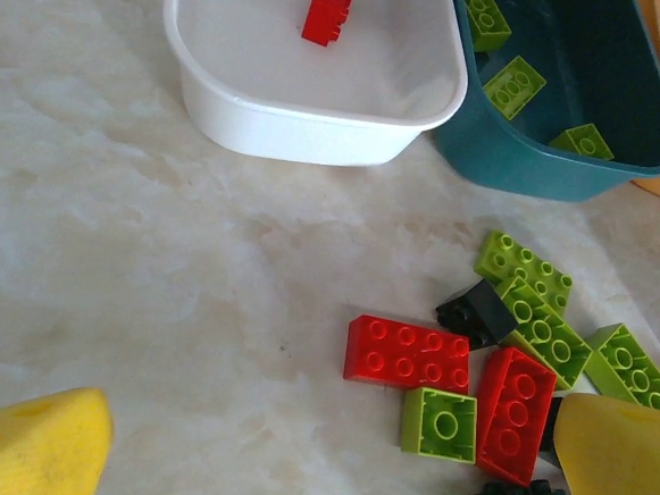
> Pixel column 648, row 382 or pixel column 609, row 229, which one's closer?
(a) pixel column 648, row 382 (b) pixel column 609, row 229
(a)
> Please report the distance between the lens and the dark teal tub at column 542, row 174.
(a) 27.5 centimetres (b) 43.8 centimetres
(a)
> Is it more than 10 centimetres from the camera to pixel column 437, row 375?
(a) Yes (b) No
(a)
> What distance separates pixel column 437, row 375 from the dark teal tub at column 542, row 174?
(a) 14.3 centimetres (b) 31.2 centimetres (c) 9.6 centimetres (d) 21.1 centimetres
(a)
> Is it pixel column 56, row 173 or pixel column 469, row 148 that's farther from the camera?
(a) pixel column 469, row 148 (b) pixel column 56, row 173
(a)
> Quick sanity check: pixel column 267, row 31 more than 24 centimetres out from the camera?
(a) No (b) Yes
(b)
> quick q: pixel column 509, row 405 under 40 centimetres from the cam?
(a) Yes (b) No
(a)
